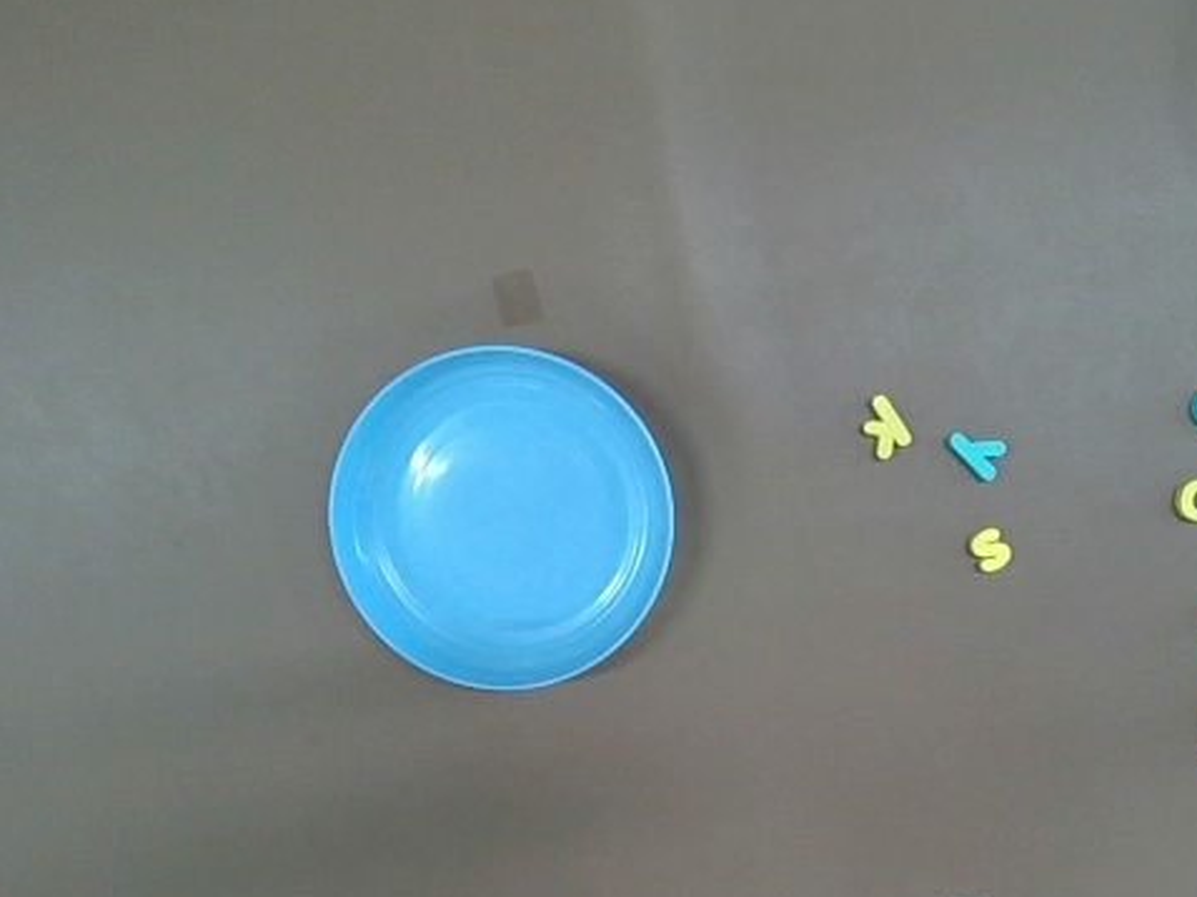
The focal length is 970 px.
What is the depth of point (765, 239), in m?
0.559
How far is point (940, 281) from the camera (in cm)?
56.2
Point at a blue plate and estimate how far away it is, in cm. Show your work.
Position in the image: (499, 554)
Edge pixels: (329, 518), (674, 518)
Size in the image = 674 - 329 = 345 px
True size: about 19.9 cm
Depth = focal length * true size / size in the image = 970 * 19.9 / 345 = 56.0 cm
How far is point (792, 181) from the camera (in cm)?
55.5
